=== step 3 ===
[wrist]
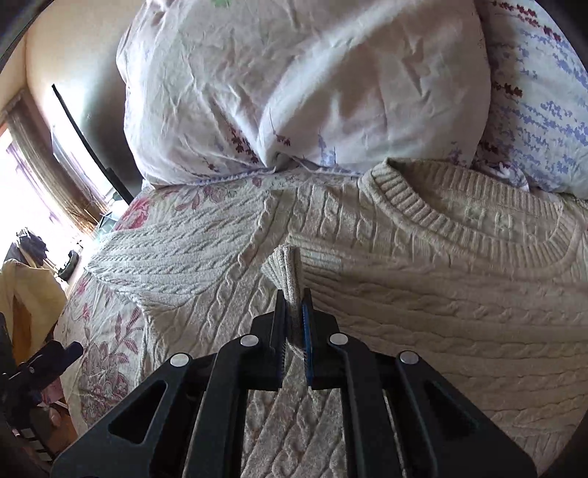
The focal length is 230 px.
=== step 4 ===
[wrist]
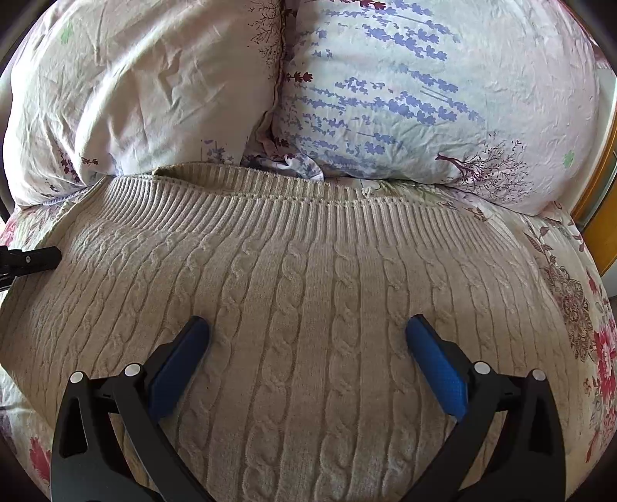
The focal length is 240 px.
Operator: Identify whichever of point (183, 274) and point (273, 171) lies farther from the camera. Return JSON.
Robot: {"estimate": "point (273, 171)"}
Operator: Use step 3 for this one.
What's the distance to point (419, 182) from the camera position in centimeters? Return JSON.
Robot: {"estimate_cm": 15.8}
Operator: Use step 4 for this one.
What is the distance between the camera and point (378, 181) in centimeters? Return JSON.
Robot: {"estimate_cm": 21.2}
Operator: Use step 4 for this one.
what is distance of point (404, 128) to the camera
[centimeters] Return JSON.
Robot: {"estimate_cm": 16.3}
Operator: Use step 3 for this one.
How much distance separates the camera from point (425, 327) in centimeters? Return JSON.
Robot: {"estimate_cm": 10.8}
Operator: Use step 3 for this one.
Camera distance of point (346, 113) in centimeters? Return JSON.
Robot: {"estimate_cm": 14.3}
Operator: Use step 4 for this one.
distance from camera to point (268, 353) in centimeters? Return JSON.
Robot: {"estimate_cm": 9.7}
